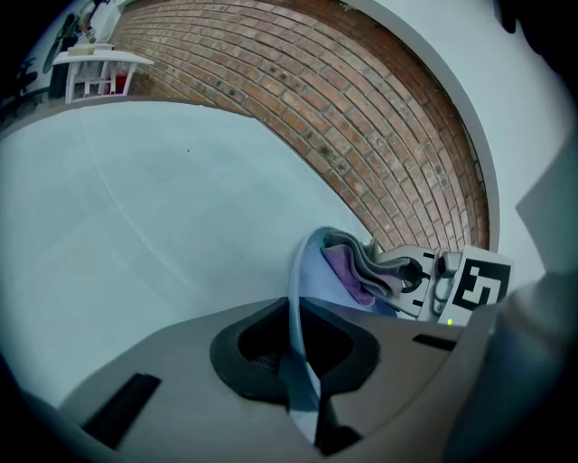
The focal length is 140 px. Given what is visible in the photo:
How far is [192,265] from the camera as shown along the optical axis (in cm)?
8.2

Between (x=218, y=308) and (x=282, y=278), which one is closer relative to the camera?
(x=218, y=308)

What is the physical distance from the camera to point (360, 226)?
525mm

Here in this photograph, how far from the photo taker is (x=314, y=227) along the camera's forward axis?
23.7 cm

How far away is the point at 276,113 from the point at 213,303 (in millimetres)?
650

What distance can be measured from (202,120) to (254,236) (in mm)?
260

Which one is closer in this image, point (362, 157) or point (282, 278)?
point (282, 278)

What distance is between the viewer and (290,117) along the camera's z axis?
1.486 feet

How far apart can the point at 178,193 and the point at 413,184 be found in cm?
75.3

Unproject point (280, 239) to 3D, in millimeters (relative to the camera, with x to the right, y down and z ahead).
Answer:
(-11, 10, 160)

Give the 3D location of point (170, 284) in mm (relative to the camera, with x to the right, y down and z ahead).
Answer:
(-74, 33, 66)

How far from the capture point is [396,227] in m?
0.570

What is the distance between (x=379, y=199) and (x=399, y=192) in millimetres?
98

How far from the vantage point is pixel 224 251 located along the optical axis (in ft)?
0.345

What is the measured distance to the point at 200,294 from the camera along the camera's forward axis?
7.6 cm

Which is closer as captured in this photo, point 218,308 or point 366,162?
point 218,308

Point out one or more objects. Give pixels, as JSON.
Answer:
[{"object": "bunched cloth", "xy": [358, 268]}]

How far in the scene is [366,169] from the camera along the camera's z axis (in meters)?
0.489
